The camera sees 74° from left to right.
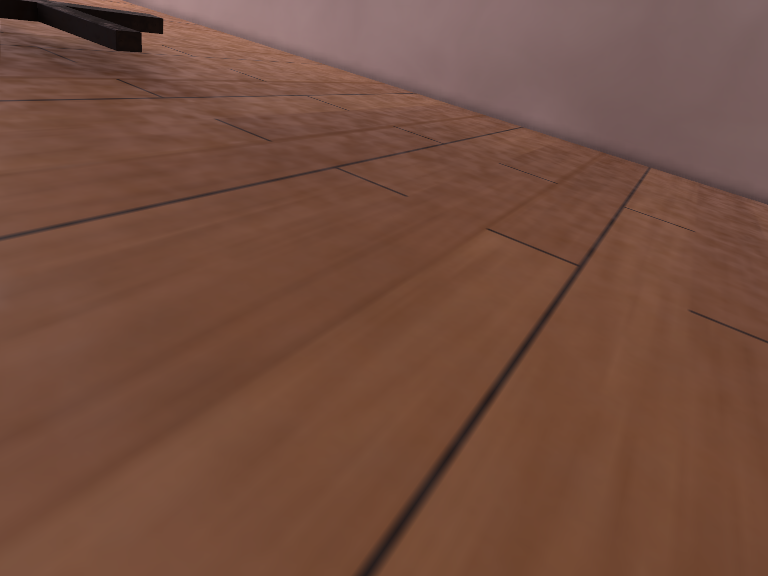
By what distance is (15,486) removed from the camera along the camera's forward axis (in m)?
0.258

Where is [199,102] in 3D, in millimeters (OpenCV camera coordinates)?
(-374, -376, 1040)

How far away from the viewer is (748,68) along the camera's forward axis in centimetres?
139.2

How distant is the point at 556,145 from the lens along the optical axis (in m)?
1.555

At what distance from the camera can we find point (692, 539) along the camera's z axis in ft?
1.064

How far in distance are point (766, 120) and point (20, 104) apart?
1728 mm

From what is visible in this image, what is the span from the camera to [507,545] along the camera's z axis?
11.44 inches

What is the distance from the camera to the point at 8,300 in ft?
1.247

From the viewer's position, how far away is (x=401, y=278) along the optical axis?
0.552m

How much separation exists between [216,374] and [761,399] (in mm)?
503

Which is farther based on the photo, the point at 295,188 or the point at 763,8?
the point at 763,8

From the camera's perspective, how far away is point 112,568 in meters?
0.234

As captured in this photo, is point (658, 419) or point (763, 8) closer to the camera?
point (658, 419)

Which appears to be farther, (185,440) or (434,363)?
(434,363)

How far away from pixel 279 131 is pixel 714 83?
4.089 feet

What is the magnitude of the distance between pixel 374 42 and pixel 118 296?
1764mm

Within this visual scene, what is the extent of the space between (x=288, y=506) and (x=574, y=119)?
1.657 metres

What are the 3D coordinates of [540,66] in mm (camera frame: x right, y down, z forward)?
(503, -712, 1650)

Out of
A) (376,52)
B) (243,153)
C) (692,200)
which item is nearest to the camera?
(243,153)

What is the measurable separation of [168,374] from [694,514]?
0.367 m

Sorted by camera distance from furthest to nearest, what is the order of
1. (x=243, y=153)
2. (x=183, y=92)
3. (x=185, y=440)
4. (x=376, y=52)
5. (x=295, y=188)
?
(x=376, y=52), (x=183, y=92), (x=243, y=153), (x=295, y=188), (x=185, y=440)

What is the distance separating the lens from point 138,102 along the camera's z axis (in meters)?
0.938

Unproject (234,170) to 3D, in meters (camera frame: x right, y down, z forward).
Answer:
(-0.214, -0.168, 0.734)
